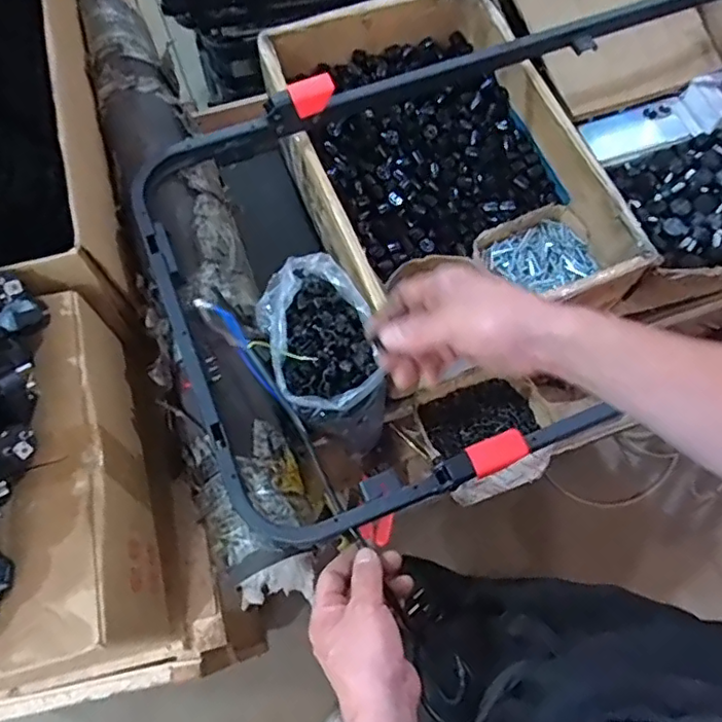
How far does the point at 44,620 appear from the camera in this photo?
51.1 cm

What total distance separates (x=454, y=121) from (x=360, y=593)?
71.4cm

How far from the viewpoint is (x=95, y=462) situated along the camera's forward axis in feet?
1.855

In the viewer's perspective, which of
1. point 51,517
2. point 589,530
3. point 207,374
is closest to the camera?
point 51,517

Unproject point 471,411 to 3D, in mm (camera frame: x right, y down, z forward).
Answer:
(148, 68, 829)

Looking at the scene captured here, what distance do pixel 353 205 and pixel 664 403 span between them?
1.890 feet

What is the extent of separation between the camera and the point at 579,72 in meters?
0.936

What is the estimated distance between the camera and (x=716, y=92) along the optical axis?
941 millimetres

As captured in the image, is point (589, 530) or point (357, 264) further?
point (589, 530)

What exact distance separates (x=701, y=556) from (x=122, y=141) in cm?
142.4

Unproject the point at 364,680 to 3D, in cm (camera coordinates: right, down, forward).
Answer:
(0.3, 23.9, 46.6)

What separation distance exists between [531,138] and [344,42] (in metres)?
0.318

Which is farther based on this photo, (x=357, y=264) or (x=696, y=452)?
(x=357, y=264)

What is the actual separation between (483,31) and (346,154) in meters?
0.295

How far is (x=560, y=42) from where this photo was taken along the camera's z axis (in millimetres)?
845

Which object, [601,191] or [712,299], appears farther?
[712,299]

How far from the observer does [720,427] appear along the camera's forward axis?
43.1 centimetres

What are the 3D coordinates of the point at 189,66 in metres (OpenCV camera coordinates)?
(-0.540, -0.930, 1.917)

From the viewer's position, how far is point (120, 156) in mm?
781

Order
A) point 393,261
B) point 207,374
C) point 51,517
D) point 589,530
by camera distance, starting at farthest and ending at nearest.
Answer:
point 589,530, point 393,261, point 207,374, point 51,517

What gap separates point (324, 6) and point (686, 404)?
4.879ft

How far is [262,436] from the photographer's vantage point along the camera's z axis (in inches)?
25.19

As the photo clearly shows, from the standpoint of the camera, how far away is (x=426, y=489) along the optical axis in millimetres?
575
